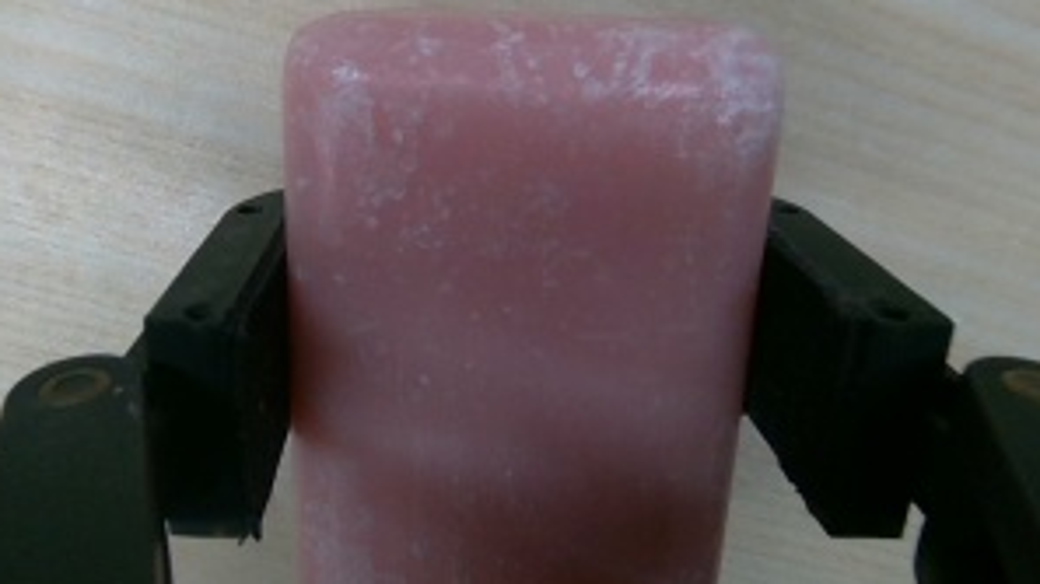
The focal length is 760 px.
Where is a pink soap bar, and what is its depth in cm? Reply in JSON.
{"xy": [530, 155], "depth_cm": 6.8}
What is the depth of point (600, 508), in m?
0.075
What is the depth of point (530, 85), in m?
0.067
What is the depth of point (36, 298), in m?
0.119
